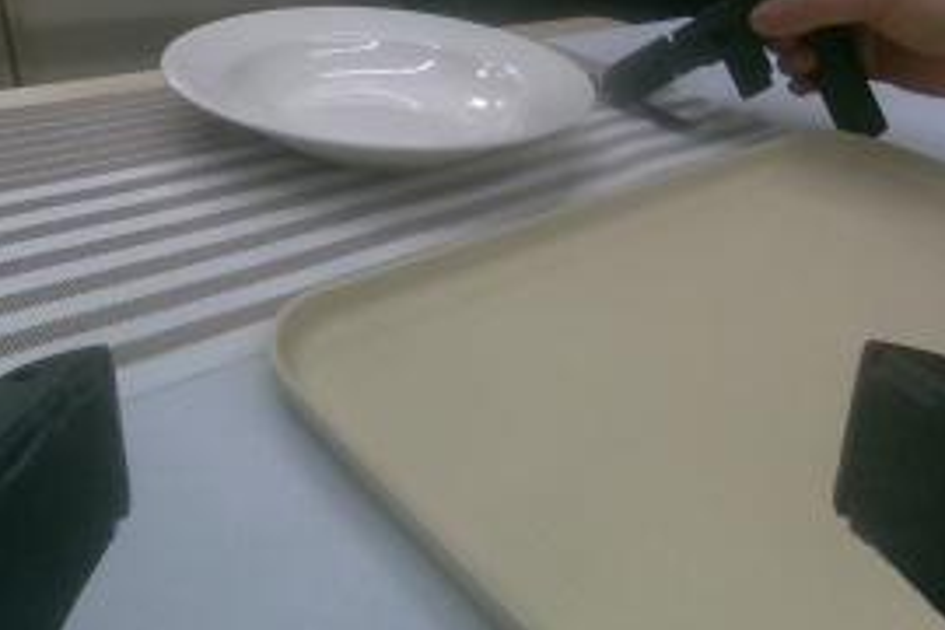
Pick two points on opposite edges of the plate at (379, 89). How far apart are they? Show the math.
Physical size: about 19.9 cm
Edges: (176, 87), (589, 87)
Apparent size = 589 - 176 = 413 px
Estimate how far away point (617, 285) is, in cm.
28.5
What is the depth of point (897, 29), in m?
0.368
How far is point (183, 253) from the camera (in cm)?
28.4
